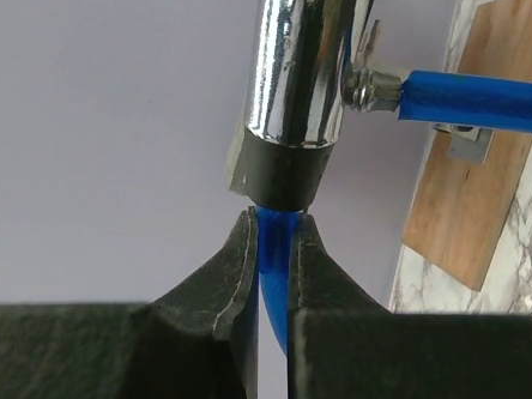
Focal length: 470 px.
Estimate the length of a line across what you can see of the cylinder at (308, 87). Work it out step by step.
Real size ~ 2.1 cm
Opposite edges: (251, 76), (341, 94)
Size in pixels = sqrt((341 - 251)**2 + (94 - 76)**2) = 92 px
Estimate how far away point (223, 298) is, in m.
0.082
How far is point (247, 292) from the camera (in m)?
0.095
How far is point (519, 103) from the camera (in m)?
0.112
